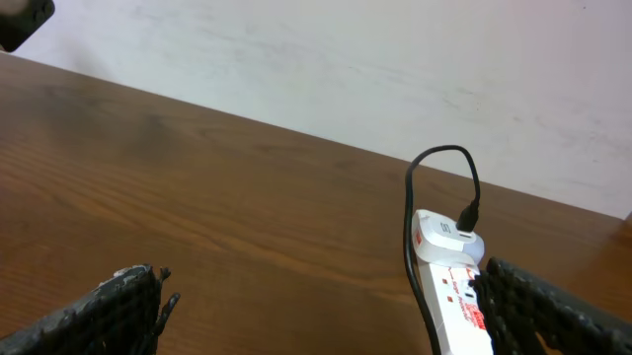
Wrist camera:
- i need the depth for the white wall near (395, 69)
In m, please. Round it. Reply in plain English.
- It's 0.55 meters away.
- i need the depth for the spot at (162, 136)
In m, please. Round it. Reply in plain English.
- It's 0.50 meters away.
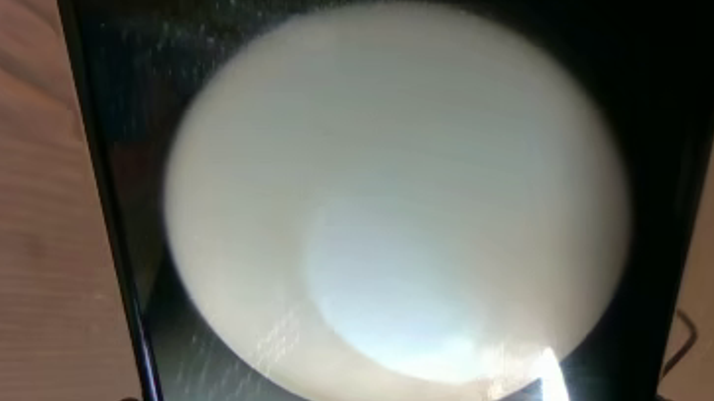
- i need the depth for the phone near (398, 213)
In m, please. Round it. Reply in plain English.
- It's 0.08 meters away.
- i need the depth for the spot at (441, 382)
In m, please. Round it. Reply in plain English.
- It's 0.09 meters away.
